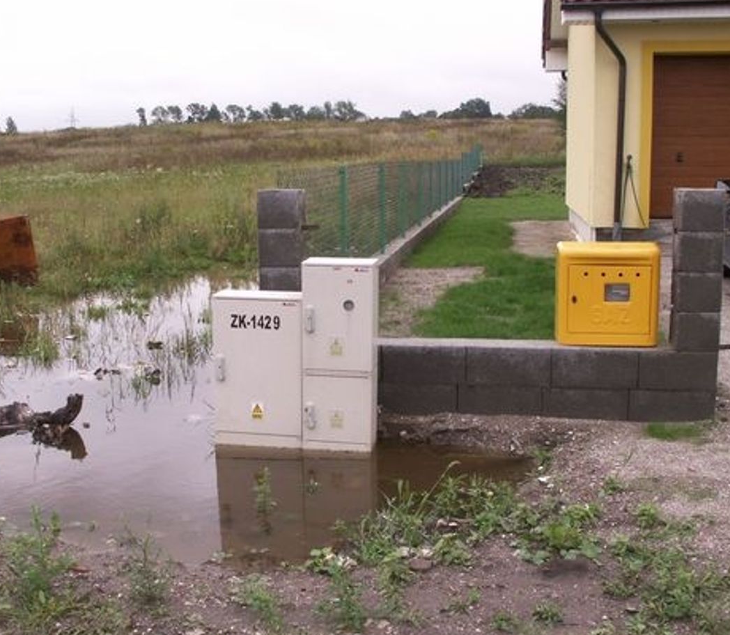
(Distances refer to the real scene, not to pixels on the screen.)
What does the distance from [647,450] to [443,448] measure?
1.29 m

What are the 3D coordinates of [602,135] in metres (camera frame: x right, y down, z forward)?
(2.95, -2.26, 12.67)

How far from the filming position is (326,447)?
6568 mm

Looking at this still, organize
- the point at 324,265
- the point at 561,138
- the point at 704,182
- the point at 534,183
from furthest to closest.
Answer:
the point at 561,138 → the point at 534,183 → the point at 704,182 → the point at 324,265

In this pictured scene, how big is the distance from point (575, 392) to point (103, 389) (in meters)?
3.91

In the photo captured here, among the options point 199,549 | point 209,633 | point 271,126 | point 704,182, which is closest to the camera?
point 209,633

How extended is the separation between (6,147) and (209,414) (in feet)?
202

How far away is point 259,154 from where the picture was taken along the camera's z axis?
166 ft

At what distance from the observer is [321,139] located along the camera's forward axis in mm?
57673

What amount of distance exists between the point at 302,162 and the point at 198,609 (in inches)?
1580

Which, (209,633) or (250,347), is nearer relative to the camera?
(209,633)

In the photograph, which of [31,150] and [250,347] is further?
[31,150]

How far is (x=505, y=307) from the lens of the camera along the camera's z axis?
32.5 ft

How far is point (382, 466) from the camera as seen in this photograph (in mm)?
6392

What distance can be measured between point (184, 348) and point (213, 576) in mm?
4953

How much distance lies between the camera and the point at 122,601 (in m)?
4.38

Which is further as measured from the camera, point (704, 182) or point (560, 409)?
point (704, 182)

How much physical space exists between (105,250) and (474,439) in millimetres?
9642

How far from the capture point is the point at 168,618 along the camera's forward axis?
166 inches

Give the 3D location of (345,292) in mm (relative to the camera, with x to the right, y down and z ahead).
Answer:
(-120, -155, 6443)

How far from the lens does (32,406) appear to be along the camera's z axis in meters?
7.97

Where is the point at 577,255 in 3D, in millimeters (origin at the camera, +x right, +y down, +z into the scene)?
(1403, -408, 6764)

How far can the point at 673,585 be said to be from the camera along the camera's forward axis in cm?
428
